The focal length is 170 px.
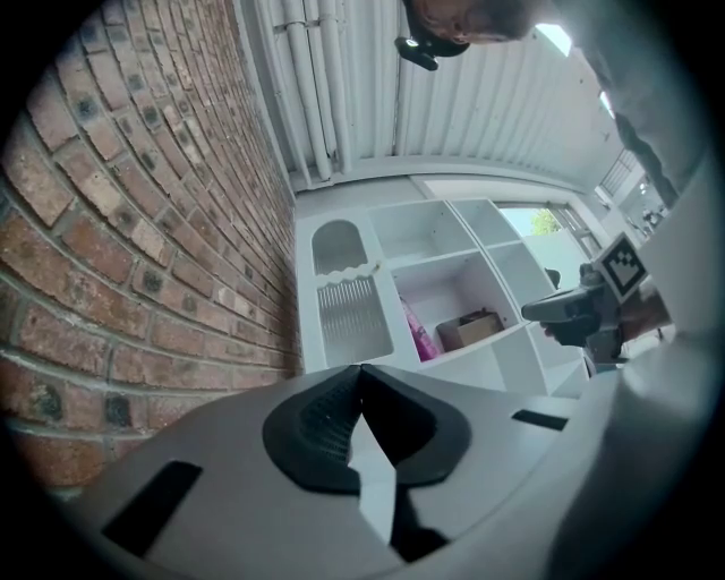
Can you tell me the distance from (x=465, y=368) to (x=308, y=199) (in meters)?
1.480

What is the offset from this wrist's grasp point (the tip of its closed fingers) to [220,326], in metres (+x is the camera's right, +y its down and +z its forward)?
(-0.300, 0.031, 0.182)

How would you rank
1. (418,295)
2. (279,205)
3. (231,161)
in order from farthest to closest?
1. (279,205)
2. (418,295)
3. (231,161)

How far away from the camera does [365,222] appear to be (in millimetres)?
629

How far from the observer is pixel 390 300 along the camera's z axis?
1.587 feet

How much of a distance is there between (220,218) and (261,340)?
347mm

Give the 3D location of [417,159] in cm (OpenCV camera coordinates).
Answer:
(52.3, -118.0, 132.7)

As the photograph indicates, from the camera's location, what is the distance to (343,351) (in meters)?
0.639

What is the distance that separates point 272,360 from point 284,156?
1.454m

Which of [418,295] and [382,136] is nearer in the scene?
[418,295]

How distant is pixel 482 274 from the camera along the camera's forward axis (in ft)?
1.947

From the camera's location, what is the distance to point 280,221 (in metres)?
0.806

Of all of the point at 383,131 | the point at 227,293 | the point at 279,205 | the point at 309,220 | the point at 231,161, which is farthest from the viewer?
the point at 383,131

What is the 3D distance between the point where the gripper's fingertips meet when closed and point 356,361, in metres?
0.564

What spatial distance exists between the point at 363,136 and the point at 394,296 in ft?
4.698

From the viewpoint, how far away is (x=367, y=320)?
69.0 centimetres

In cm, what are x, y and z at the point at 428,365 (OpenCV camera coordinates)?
(18.3, 21.3, 41.8)

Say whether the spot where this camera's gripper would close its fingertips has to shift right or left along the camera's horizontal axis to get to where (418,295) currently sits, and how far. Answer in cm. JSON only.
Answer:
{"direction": "right", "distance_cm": 25.3}

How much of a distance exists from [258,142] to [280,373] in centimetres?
98.7

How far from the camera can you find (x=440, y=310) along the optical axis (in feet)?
2.347

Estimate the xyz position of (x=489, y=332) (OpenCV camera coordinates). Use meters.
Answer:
(0.461, 0.166, 0.516)

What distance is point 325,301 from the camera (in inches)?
25.37

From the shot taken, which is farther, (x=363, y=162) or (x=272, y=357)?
(x=363, y=162)

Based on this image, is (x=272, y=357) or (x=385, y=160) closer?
(x=272, y=357)

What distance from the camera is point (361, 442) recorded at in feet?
1.716

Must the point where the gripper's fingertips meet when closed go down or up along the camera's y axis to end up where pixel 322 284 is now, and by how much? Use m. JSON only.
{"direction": "up", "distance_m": 0.058}

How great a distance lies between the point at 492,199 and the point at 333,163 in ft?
6.190
